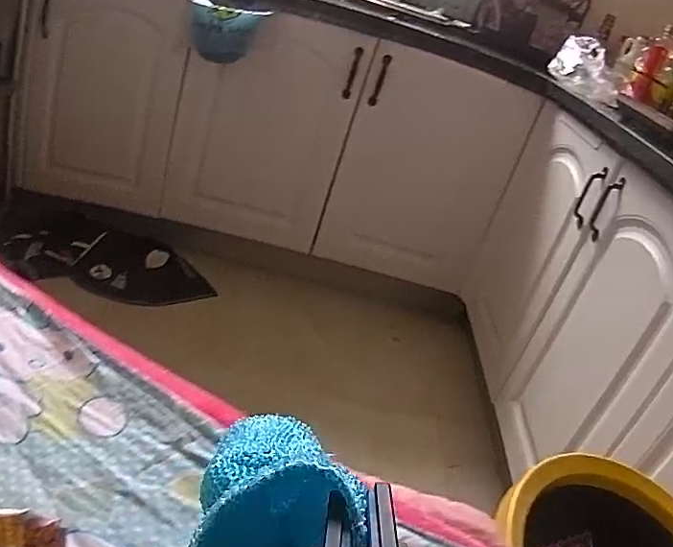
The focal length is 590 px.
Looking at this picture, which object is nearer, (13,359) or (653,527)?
(13,359)

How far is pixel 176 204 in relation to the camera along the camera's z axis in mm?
1486

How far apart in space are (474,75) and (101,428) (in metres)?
1.227

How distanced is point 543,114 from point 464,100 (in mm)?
190

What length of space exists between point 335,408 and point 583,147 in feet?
2.451

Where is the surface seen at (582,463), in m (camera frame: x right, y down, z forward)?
(0.209, 0.155, 0.451)

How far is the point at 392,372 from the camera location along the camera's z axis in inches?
54.49

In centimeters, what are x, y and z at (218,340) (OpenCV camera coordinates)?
(-26.7, 14.6, 131.0)

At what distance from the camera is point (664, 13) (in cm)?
163.8

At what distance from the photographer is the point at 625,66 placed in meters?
1.477

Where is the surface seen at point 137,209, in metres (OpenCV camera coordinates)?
(-0.519, -0.179, 1.492)

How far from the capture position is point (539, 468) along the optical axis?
0.419 meters

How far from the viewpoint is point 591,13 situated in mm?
1620

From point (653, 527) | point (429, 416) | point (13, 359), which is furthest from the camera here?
point (429, 416)

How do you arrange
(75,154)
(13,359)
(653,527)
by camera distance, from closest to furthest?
(13,359) < (653,527) < (75,154)

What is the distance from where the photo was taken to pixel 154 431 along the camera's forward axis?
310 millimetres

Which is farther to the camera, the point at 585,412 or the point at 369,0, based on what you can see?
the point at 369,0

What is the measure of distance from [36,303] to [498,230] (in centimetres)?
122.1

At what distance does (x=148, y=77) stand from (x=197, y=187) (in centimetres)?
31.1

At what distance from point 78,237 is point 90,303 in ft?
0.808

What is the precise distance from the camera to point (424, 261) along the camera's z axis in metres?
1.547

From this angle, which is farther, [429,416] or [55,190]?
[55,190]

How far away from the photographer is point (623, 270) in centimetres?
86.3
